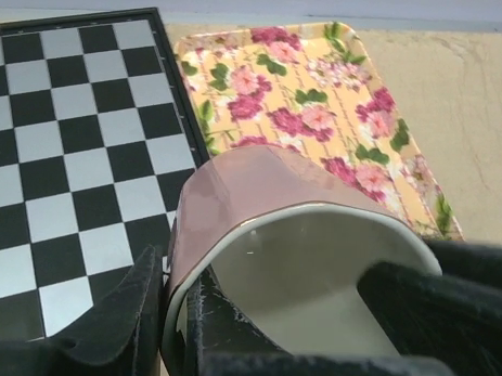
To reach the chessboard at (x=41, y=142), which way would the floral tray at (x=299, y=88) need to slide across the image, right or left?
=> left
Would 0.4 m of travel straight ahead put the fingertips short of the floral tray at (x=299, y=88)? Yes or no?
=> no
